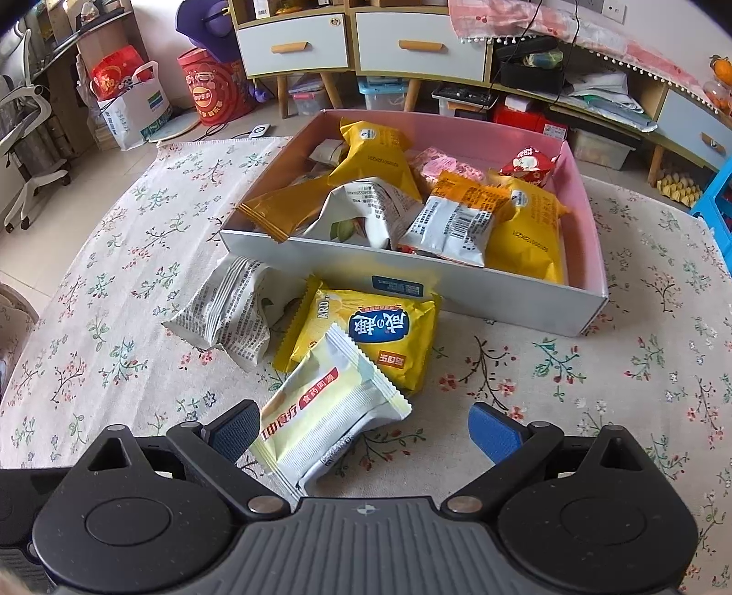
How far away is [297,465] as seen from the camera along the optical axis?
0.518 feet

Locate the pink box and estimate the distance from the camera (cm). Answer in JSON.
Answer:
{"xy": [590, 238], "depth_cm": 18.9}

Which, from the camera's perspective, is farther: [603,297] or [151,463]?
[603,297]

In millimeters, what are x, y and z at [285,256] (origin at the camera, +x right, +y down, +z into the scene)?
(-53, -43, 210)

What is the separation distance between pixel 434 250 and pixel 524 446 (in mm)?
130

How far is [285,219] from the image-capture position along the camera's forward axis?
0.204m

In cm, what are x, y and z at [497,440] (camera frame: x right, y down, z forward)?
(4.3, 3.8, 10.2)

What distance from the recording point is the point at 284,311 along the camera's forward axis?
22.0 cm

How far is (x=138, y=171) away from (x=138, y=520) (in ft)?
4.884

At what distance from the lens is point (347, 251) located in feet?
0.628

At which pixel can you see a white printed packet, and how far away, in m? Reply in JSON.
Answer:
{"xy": [228, 315], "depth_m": 0.188}

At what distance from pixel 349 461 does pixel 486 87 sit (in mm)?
1007

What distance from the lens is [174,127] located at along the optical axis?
1.160m

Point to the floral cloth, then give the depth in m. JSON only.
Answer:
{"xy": [594, 389], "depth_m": 0.179}

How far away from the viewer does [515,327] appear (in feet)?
0.671

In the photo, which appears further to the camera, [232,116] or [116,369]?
[232,116]

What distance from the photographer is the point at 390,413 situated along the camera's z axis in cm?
16.4

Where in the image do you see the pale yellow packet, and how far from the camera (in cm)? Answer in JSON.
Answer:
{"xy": [327, 419], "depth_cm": 16.8}

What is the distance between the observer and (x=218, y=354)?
215 mm

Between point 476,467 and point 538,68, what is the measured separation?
96.8cm

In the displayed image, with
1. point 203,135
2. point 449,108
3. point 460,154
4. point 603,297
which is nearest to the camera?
point 603,297
